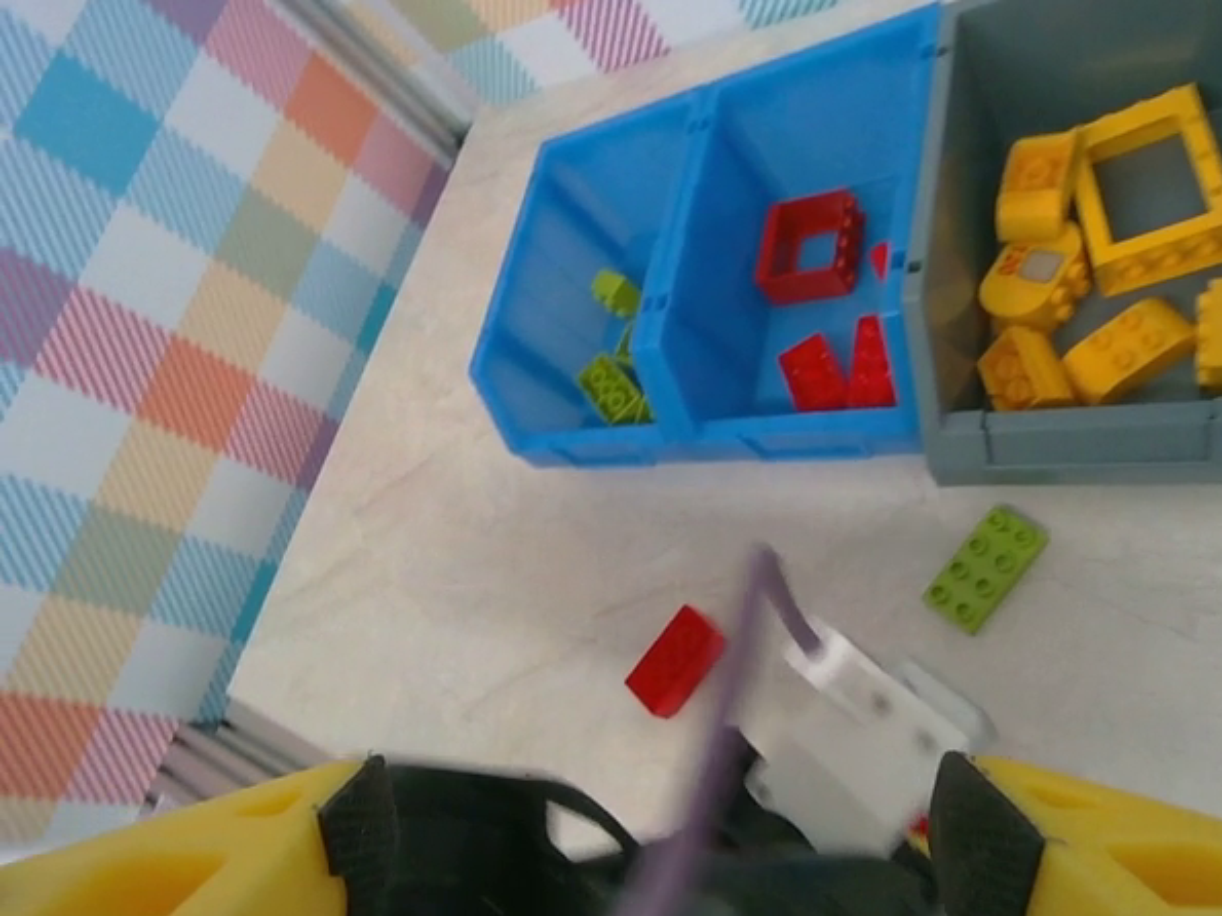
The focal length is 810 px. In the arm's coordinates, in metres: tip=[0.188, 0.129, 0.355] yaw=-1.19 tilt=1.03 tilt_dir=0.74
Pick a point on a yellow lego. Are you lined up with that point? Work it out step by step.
Yellow lego: at (1202, 241)
Going straight down, the gripper lands at: (1063, 875)
Offset right in the image ≈ 0.133 m
Offset up in the image ≈ 0.284 m
Image right, in the arm's axes = (cos(yaw), sin(yaw)) = (cos(-1.19), sin(-1.19)) = (0.372, -0.928)
Image up, in the arm's axes = (-sin(yaw), cos(yaw)) = (0.928, 0.372)
Move = offset right × image right + offset up × image up = 0.133 × (0.372, -0.928) + 0.284 × (0.928, 0.372) = (0.313, -0.018) m
New position = tip + move = (0.188, 0.129) + (0.313, -0.018) = (0.501, 0.111) m
Length of the move = √(0.313² + (-0.018)²) = 0.314 m
Lined up (within 0.02 m)? 0.314 ≥ 0.02, so no
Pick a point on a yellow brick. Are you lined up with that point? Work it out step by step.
Yellow brick: at (1038, 183)
Going straight down, the gripper lands at: (1063, 875)
Offset right in the image ≈ 0.071 m (measured parallel to the ground, though from here the point appears left of the landing spot)
Offset up in the image ≈ 0.333 m
Image right, in the arm's axes = (cos(yaw), sin(yaw)) = (cos(-1.19), sin(-1.19)) = (0.372, -0.928)
Image up, in the arm's axes = (-sin(yaw), cos(yaw)) = (0.928, 0.372)
Move = offset right × image right + offset up × image up = 0.071 × (0.372, -0.928) + 0.333 × (0.928, 0.372) = (0.335, 0.058) m
New position = tip + move = (0.188, 0.129) + (0.335, 0.058) = (0.523, 0.187) m
Length of the move = √(0.335² + 0.058²) = 0.340 m
Lined up (within 0.02 m)? 0.340 ≥ 0.02, so no
